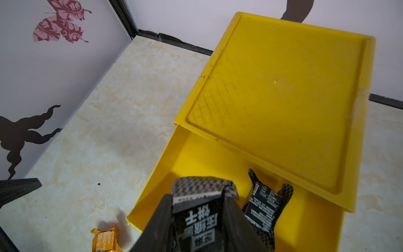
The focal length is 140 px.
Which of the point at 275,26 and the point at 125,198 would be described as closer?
the point at 275,26

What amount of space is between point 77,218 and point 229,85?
47.8 centimetres

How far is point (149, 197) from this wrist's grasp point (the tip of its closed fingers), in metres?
0.110

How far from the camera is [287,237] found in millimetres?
172

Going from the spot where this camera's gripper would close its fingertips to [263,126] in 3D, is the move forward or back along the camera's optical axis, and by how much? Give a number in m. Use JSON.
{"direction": "forward", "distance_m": 0.064}

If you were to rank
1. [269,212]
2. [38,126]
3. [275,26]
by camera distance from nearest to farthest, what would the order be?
1. [269,212]
2. [275,26]
3. [38,126]

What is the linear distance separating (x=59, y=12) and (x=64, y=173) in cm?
44.0

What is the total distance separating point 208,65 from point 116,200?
383 millimetres

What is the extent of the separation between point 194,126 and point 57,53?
55.2cm

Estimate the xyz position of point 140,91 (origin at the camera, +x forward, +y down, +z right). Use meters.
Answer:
(0.482, -0.095, -0.190)

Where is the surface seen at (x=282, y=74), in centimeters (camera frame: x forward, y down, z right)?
(18.0, -5.6, 10.9)

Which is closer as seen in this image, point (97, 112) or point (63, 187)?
point (63, 187)

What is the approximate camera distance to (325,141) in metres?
0.144

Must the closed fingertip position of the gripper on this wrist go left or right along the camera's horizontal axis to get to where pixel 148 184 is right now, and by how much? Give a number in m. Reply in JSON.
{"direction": "left", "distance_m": 0.058}

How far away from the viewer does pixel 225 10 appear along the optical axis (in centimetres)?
40.6

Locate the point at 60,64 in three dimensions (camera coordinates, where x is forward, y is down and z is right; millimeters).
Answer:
(457, -170, -443)

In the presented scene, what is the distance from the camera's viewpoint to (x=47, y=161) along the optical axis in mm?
432

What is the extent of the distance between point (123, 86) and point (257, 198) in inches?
20.06

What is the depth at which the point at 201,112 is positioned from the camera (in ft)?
0.574

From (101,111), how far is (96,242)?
1.105ft

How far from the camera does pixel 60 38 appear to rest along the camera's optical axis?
17.25 inches

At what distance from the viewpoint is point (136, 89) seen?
486 millimetres

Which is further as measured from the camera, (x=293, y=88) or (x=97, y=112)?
(x=97, y=112)

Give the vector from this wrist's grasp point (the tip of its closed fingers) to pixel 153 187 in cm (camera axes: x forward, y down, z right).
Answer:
(8.7, 2.9, -5.7)

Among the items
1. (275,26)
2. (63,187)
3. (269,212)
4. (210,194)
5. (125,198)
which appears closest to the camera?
(210,194)

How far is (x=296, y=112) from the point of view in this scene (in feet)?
0.523

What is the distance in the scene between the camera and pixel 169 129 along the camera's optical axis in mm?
416
